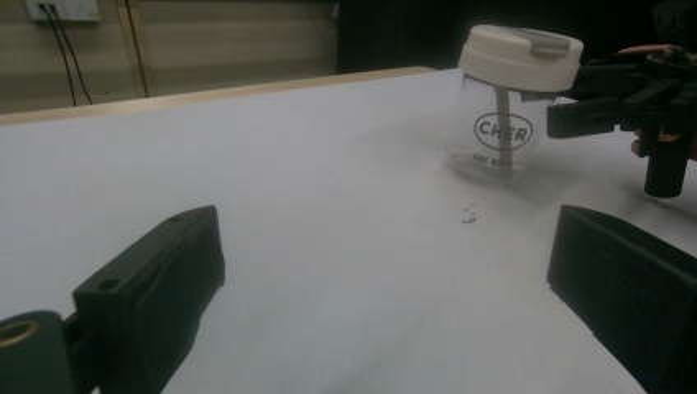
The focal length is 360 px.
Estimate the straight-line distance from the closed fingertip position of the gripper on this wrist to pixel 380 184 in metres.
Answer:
0.176

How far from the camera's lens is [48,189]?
0.241 metres

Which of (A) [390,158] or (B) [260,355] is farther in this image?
(A) [390,158]

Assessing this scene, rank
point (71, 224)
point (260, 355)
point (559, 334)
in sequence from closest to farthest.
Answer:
point (260, 355), point (559, 334), point (71, 224)

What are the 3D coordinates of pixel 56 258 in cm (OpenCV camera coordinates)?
(-15.6, 3.4, 19.0)

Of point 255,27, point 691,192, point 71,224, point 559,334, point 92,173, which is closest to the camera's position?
point 559,334

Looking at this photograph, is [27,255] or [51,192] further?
[51,192]

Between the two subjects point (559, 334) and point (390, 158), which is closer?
point (559, 334)

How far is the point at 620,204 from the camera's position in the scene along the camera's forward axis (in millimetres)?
295

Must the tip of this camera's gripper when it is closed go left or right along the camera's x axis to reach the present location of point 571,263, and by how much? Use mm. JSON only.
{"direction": "right", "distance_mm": 44}

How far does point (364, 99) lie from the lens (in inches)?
18.25

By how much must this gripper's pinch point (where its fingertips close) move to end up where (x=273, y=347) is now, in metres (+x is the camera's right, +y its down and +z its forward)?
(-0.043, 0.061, 0.046)

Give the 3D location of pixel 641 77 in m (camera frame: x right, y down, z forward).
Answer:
(0.218, -0.087, 0.260)

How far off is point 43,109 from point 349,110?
127.5 cm

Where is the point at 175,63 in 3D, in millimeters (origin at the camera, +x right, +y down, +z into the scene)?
(-673, -523, 1386)

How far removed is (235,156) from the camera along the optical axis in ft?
0.994

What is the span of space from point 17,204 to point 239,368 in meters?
0.193

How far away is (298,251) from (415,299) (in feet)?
0.238

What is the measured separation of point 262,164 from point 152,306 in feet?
0.786

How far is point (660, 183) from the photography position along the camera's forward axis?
284mm

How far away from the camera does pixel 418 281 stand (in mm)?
200

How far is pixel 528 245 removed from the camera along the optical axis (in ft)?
0.778

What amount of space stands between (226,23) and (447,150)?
1.433m

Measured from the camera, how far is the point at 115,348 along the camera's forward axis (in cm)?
5.7

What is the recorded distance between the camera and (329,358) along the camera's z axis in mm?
157

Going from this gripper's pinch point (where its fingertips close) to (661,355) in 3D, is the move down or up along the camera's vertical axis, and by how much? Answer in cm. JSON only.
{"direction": "down", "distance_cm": 2.2}

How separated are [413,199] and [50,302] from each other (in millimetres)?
224
